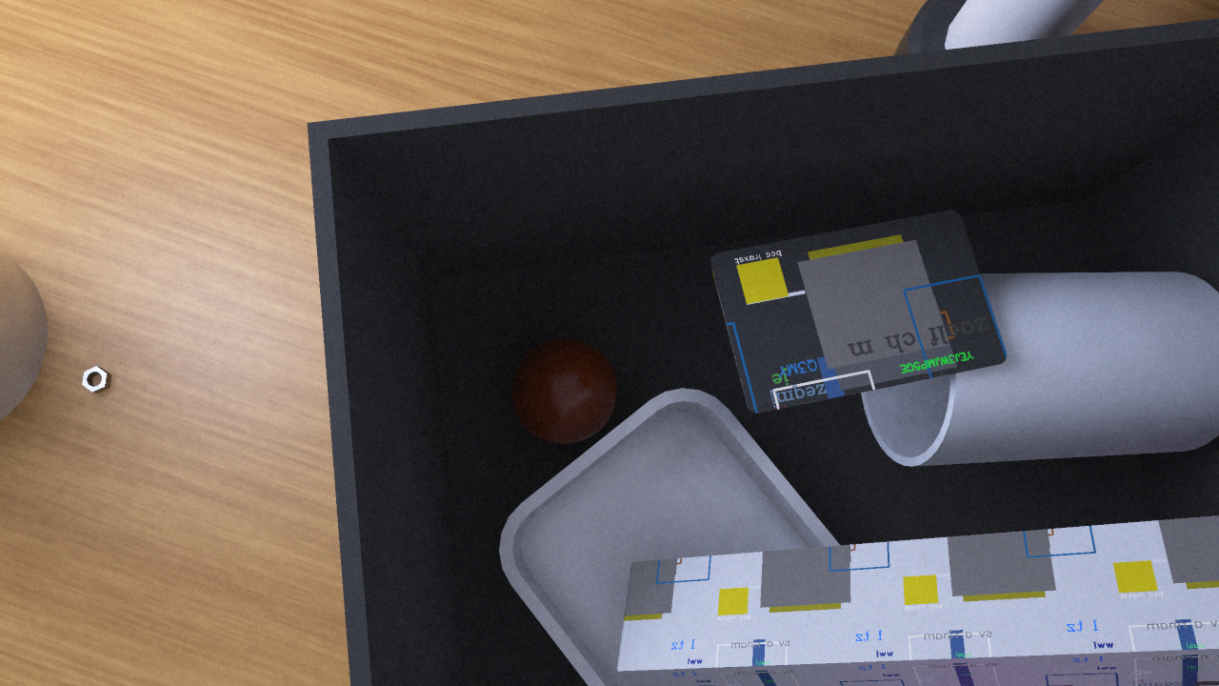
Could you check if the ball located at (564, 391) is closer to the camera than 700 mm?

yes

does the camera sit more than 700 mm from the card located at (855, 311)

no

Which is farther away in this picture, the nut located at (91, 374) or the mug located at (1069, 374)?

the nut

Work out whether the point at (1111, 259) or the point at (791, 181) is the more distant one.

the point at (1111, 259)

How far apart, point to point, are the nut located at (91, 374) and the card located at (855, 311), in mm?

about 321 mm

